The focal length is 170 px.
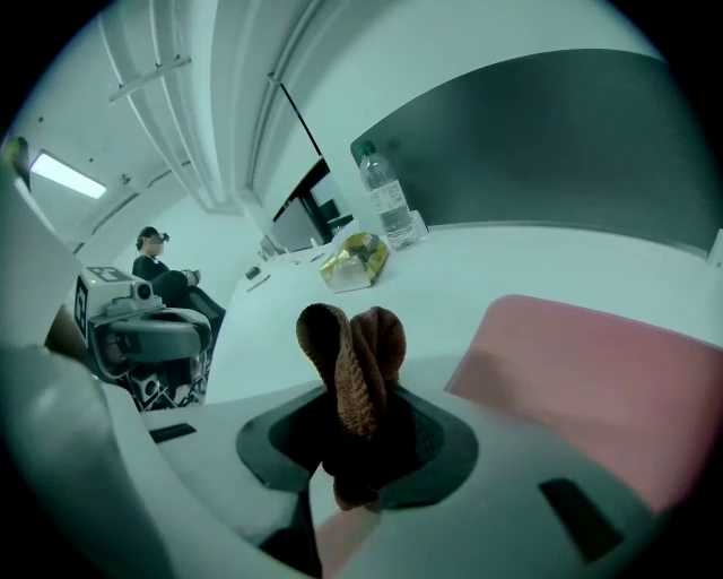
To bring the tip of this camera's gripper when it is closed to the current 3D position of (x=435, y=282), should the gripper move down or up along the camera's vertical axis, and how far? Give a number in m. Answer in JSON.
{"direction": "up", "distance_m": 0.068}

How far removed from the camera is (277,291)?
21.79 inches

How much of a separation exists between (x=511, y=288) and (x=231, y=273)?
3267 mm

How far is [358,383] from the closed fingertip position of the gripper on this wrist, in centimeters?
4.0

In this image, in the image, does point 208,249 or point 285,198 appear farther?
point 208,249

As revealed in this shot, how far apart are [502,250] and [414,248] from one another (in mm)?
165

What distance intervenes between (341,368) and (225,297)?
3.287 metres

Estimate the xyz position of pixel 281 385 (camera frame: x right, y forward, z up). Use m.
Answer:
(-0.105, 0.197, -0.121)

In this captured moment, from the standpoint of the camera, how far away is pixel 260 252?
209.7 cm

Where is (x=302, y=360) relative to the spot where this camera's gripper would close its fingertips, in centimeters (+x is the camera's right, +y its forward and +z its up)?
(-7.5, 11.4, -3.9)

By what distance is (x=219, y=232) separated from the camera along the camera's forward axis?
2214 mm

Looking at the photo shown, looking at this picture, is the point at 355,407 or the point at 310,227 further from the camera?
the point at 310,227

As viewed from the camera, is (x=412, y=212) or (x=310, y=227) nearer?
(x=412, y=212)

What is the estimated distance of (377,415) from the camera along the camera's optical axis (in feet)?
0.222

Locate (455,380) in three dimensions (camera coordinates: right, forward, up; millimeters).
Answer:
(74, 116, -69)

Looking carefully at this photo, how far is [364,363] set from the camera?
7.8 centimetres

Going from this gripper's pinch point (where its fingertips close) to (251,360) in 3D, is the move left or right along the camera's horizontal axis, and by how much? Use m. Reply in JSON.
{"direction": "left", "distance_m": 0.202}

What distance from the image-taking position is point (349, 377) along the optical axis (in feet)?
0.235

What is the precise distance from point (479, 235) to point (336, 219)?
65.88 inches

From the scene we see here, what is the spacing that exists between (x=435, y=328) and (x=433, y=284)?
0.076 m

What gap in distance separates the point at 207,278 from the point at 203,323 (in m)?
3.203

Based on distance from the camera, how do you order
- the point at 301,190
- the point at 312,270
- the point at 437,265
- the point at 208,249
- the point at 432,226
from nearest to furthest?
the point at 437,265, the point at 432,226, the point at 312,270, the point at 301,190, the point at 208,249

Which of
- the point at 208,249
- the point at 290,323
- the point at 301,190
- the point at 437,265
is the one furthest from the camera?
the point at 208,249

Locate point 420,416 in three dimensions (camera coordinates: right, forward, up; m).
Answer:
(0.025, 0.061, -0.052)

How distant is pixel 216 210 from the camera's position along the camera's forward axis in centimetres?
210.9

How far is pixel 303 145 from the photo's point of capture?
2.595ft

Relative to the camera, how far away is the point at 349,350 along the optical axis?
0.255 feet
